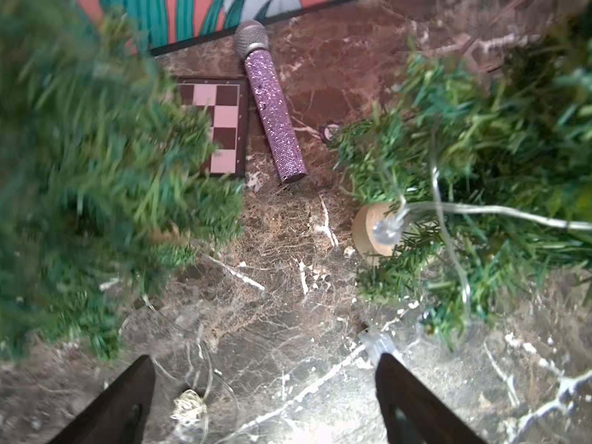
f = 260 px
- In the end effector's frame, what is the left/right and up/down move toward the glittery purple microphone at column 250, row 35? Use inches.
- 0.7 inches left; 5.7 inches up
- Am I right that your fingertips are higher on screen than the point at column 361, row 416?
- yes
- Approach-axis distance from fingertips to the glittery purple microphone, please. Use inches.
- around 15.1 inches
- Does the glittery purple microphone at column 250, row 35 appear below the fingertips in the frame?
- no
